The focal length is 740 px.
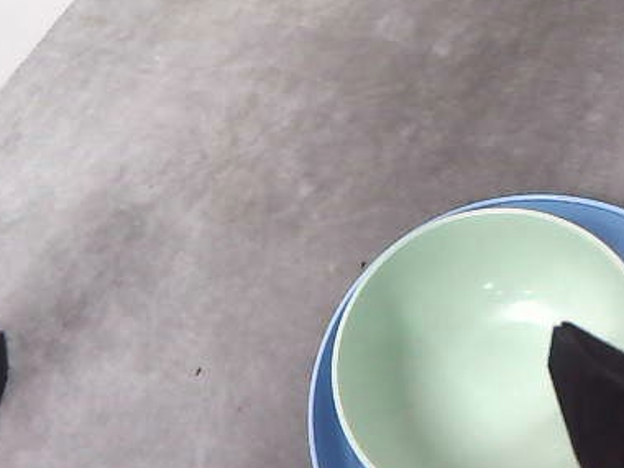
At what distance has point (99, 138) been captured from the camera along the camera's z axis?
654mm

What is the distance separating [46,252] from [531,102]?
1.292ft

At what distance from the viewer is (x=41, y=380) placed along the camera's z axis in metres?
0.524

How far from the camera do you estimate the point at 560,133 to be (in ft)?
1.386

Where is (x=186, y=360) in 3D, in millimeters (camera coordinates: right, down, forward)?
(-79, 79, 469)

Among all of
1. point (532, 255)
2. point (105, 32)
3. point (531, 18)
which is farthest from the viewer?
point (105, 32)

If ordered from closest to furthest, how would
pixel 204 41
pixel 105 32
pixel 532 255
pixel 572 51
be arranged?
pixel 532 255 < pixel 572 51 < pixel 204 41 < pixel 105 32

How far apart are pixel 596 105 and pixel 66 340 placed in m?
0.385

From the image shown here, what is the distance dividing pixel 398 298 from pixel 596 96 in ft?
0.556

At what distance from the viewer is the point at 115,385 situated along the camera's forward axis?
488 mm

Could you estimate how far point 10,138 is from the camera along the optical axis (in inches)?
28.70

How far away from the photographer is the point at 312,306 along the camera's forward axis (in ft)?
1.456

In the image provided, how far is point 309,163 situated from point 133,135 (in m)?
0.200

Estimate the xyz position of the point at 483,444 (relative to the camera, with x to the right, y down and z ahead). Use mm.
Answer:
(77, 95, 351)

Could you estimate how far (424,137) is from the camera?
1.541 feet

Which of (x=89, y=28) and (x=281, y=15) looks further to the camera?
(x=89, y=28)

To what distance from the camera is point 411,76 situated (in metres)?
0.504

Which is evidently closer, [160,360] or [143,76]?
[160,360]

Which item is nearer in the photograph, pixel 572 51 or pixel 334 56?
pixel 572 51

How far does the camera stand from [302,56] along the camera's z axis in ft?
1.878

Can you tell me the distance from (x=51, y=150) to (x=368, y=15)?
32.5 cm

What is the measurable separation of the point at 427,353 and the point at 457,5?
264 mm

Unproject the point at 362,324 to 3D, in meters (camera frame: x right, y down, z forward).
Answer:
(0.024, 0.043, 0.363)
